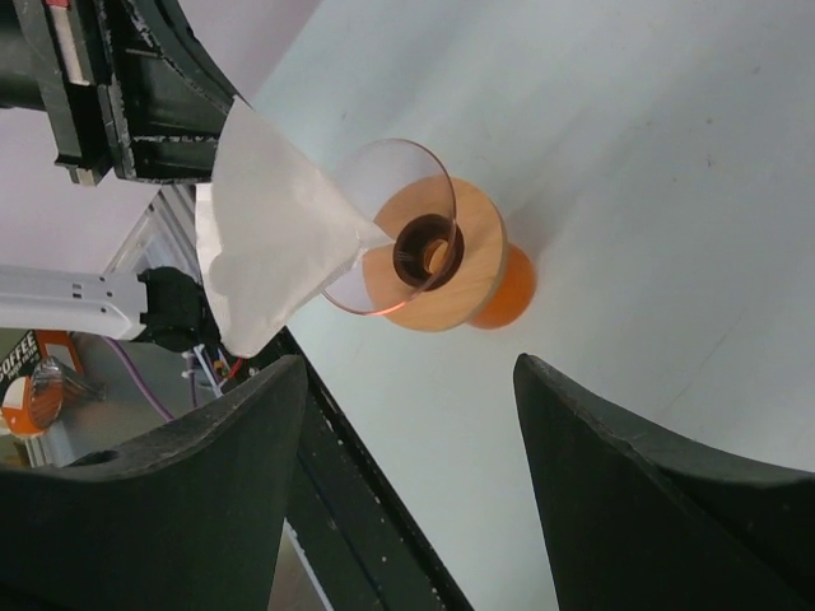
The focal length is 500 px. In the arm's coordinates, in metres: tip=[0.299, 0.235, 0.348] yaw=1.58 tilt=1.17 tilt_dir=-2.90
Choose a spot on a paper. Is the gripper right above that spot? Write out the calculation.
Paper: at (278, 232)
Where the gripper would land: (599, 400)
Offset right in the picture ≈ -0.098 m
Offset up in the picture ≈ 0.076 m
Picture right, in the arm's axes = (cos(yaw), sin(yaw)) = (cos(1.58), sin(1.58)) = (-0.009, 1.000)
Picture up, in the arm's axes = (-sin(yaw), cos(yaw)) = (-1.000, -0.009)
Move = offset right * picture right + offset up * picture up = -0.098 * (-0.009, 1.000) + 0.076 * (-1.000, -0.009) = (-0.075, -0.099) m
Goal = tip + move = (0.299, 0.235) + (-0.075, -0.099) = (0.224, 0.136) m
Length of the move = sqrt((-0.075)^2 + (-0.099)^2) = 0.124 m
Lined up (within 0.02 m)? 0.124 >= 0.02, so no
